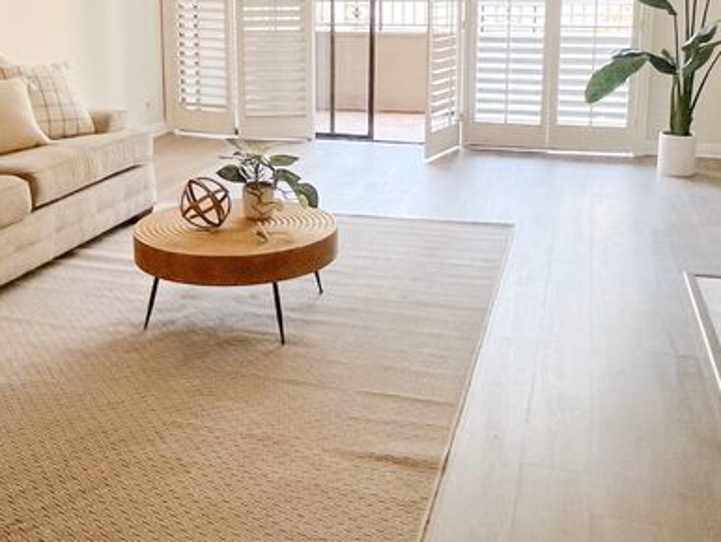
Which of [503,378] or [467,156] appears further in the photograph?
[467,156]

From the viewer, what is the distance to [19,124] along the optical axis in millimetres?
4065

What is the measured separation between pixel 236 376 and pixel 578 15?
14.0ft

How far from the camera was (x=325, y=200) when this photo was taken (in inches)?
202

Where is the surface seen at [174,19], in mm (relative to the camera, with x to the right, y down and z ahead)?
(-1563, -2118, 6783)

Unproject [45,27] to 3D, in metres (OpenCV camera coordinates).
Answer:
(-2.09, -1.62, 5.32)

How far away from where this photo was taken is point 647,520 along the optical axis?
7.51ft

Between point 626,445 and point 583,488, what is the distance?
0.28 meters

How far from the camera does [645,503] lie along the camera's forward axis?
236 cm

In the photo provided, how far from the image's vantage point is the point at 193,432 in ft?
8.62

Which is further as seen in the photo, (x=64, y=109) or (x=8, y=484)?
(x=64, y=109)

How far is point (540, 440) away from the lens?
2.65m

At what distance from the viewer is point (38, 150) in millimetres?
4068

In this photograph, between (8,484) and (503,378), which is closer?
(8,484)

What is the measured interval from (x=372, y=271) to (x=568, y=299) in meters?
0.88

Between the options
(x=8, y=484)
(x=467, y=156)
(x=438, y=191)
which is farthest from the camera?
(x=467, y=156)

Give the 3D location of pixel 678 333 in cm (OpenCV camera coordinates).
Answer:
(121, 21, 338)

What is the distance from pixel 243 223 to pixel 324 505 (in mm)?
1321

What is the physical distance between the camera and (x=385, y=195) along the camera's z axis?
17.3ft

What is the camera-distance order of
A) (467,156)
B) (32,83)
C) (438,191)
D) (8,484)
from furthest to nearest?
(467,156)
(438,191)
(32,83)
(8,484)

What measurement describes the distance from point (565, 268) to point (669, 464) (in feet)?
5.27

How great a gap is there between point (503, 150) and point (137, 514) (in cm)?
481

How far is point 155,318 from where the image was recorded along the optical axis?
11.3 ft
